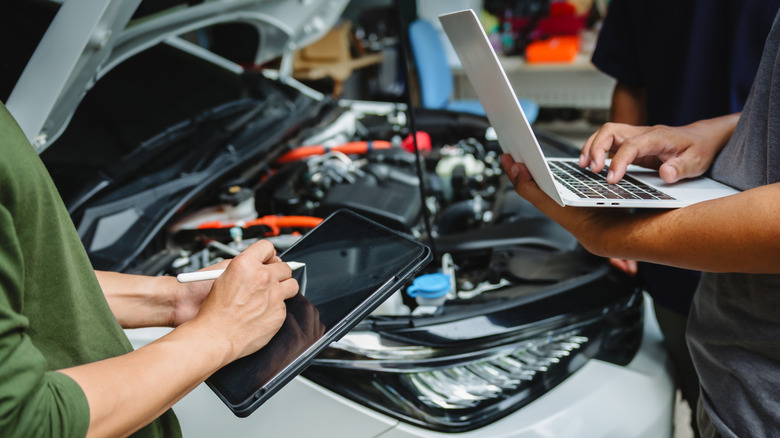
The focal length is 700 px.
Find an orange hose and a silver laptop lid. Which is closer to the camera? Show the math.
Orange hose: pixel (339, 148), depth ≈ 125.5 cm
Silver laptop lid: pixel (497, 97), depth ≈ 66.4 cm
Comparison: 66.4 < 125.5
Answer: silver laptop lid
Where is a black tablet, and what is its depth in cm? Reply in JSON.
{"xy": [322, 302], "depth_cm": 67.6}
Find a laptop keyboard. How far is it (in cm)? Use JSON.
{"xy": [600, 184], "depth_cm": 70.6}
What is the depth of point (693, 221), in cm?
61.1
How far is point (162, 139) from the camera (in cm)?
114.6
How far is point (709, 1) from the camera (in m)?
0.869
